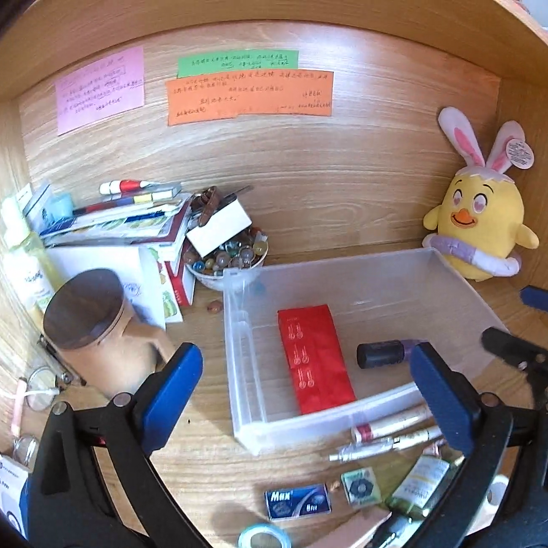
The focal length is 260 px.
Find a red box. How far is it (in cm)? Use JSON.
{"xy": [315, 358], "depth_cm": 24.3}
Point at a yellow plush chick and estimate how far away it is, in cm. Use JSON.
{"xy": [479, 219], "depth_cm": 30.3}
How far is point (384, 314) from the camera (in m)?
0.312
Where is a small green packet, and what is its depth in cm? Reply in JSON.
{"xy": [361, 487], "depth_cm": 14.9}
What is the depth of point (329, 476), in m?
0.167
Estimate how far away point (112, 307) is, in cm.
15.8
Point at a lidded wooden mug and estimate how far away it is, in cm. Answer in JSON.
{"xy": [95, 325], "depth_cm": 14.1}
